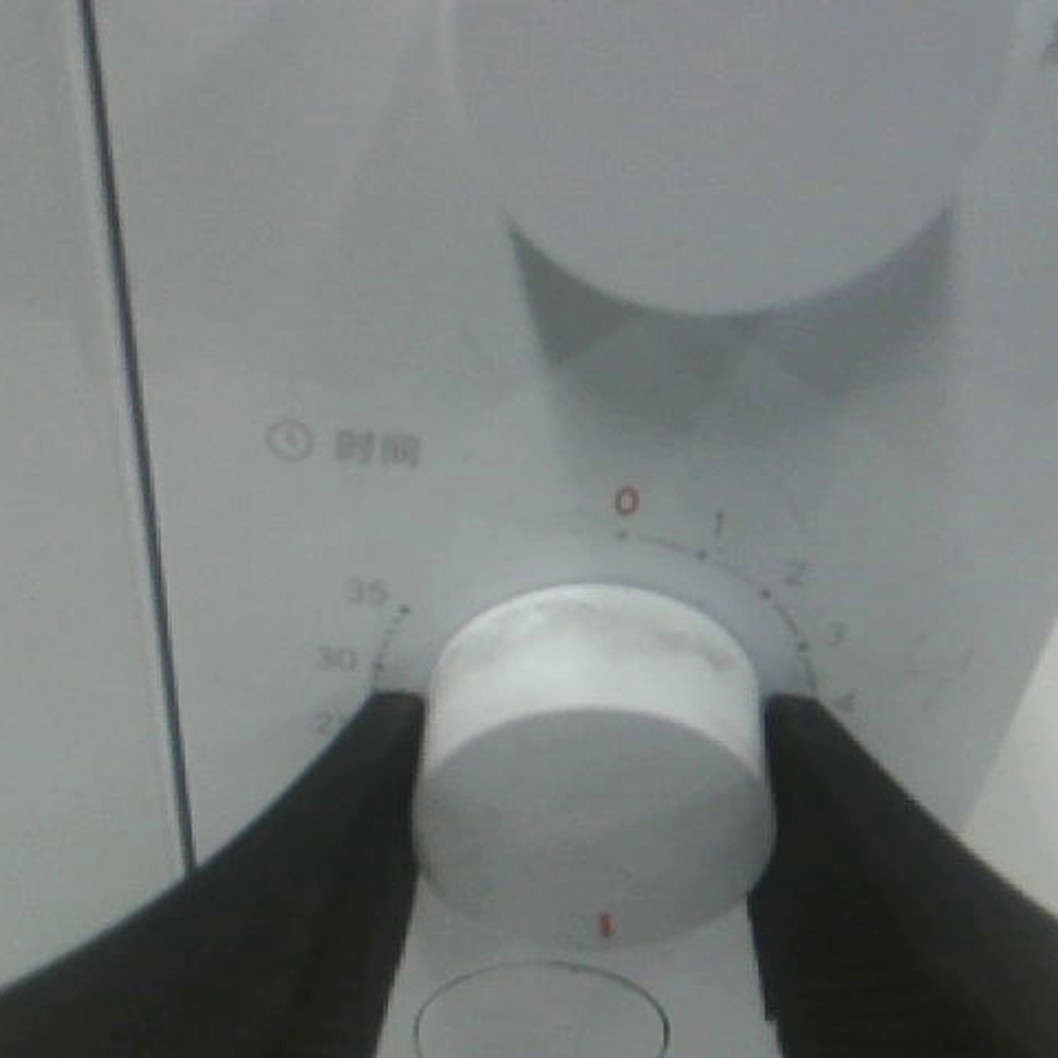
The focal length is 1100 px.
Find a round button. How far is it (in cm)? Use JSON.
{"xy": [543, 1028], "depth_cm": 15.3}
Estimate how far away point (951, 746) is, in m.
0.12
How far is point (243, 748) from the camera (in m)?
0.12
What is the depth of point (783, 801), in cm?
11.2
